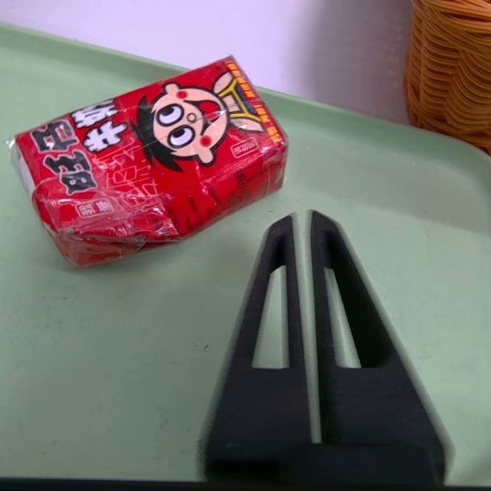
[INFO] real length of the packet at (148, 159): 88 millimeters.
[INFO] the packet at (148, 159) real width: 57 millimeters.
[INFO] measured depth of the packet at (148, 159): 157 millimeters.
